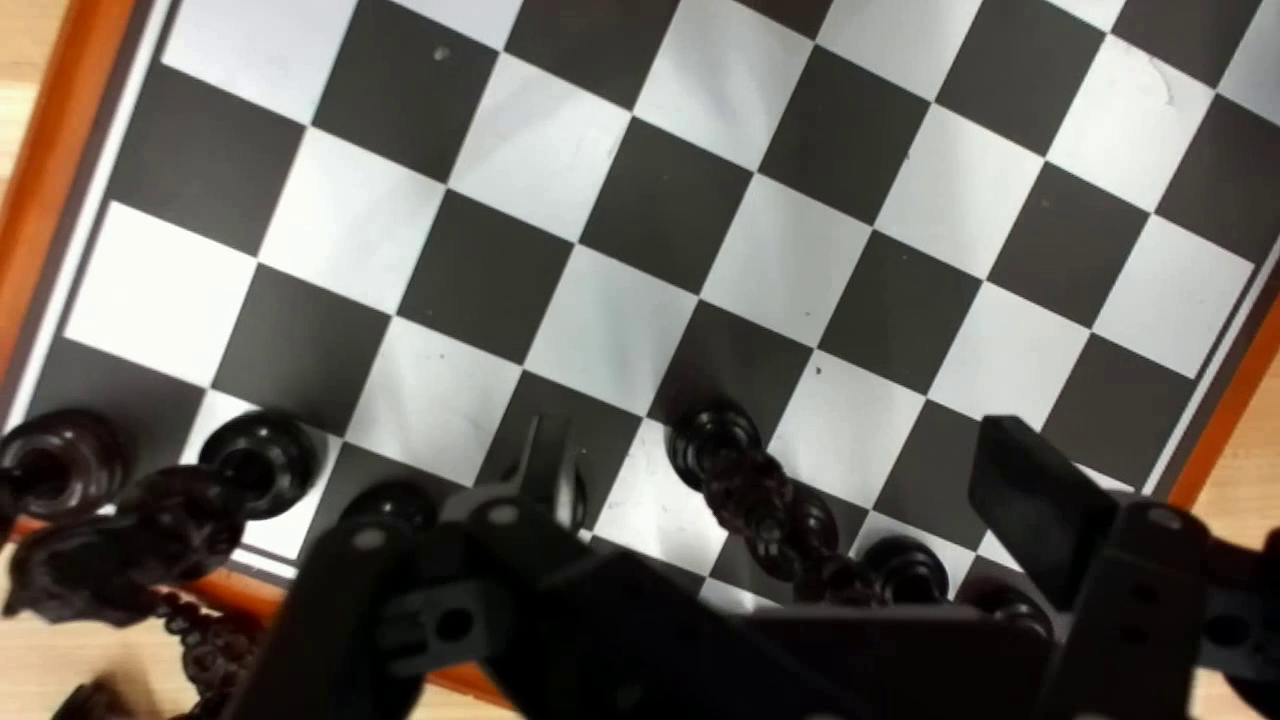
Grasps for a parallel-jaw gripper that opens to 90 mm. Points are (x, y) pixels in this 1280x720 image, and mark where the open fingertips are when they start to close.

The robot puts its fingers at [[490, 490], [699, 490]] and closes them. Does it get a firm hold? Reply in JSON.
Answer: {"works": false, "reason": "finger_hits_object"}

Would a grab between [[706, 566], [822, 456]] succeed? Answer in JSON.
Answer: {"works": true}

